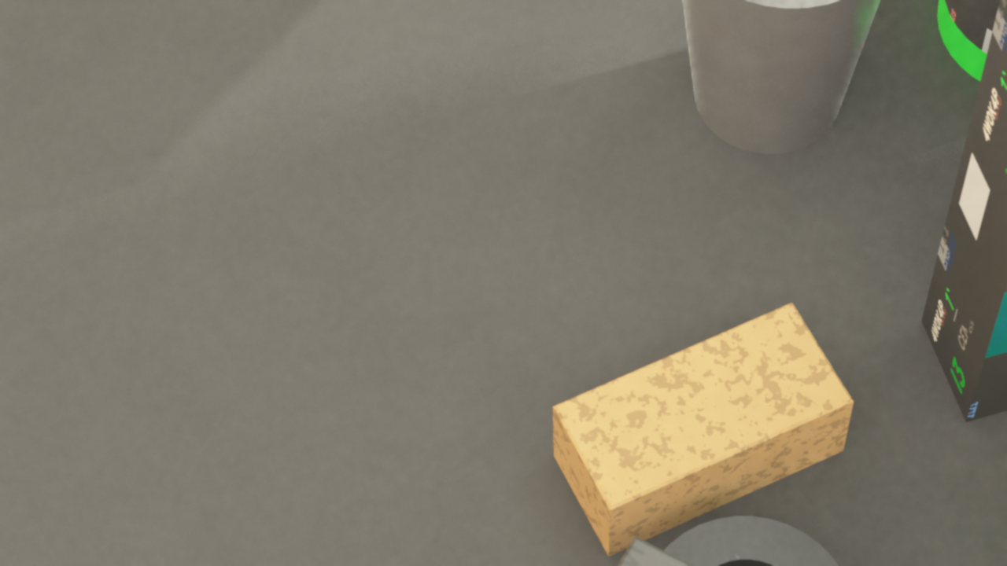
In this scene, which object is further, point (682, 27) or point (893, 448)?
point (682, 27)

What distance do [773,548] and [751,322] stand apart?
6.5 centimetres

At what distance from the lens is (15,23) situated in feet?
2.631

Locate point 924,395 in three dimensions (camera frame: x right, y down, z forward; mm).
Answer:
(122, 33, 727)

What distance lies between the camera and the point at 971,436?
2.361ft

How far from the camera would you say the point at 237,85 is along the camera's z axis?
0.788m

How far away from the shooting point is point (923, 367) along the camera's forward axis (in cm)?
73.1

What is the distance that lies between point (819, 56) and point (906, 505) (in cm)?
13.0

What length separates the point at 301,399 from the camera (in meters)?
0.731

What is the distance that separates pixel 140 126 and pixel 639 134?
156 millimetres

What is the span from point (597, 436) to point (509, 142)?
0.125 m

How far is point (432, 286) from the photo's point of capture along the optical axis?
0.749 meters

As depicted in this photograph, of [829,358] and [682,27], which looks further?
[682,27]

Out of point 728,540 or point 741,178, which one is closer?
point 728,540

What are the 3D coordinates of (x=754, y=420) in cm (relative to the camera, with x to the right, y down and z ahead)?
(6.9, 3.8, 68.8)

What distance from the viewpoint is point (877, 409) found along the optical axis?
725 mm

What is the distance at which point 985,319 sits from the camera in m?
0.678
